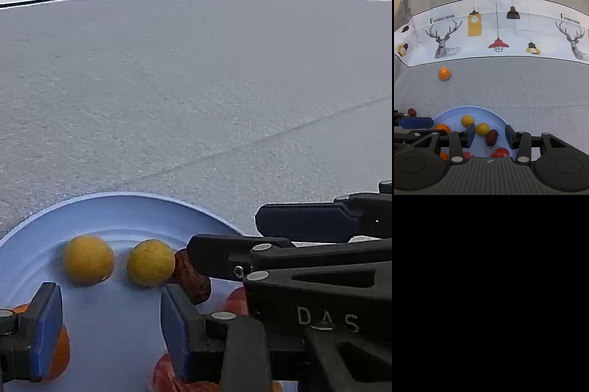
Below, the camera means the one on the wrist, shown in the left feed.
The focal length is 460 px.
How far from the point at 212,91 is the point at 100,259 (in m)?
0.192

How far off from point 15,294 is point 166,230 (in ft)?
0.290

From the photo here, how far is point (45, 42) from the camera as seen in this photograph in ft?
1.057

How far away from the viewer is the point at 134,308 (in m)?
0.222

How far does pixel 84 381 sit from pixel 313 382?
0.436 ft

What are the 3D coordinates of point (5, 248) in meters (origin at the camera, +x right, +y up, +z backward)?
(-0.083, -0.024, -0.193)

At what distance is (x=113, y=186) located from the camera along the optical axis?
0.268 metres

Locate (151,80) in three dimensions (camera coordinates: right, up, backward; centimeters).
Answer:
(-3.2, 8.6, -34.1)

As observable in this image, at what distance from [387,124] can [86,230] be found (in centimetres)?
34.4

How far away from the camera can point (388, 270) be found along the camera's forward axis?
111 mm

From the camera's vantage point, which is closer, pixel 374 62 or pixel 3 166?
pixel 3 166

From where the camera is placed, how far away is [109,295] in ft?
0.723

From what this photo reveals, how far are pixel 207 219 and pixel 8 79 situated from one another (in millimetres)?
161

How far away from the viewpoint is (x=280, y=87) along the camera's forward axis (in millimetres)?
405

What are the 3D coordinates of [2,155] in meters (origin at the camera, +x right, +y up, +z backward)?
(-0.110, 0.023, -0.249)

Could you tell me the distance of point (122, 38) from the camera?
359 millimetres

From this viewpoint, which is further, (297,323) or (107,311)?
(107,311)

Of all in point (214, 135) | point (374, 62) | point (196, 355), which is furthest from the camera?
point (374, 62)

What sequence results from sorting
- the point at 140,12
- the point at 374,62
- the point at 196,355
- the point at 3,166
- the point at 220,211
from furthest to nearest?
1. the point at 374,62
2. the point at 140,12
3. the point at 220,211
4. the point at 3,166
5. the point at 196,355

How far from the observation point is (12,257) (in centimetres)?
19.6

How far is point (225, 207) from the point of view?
292 mm

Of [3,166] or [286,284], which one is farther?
[3,166]
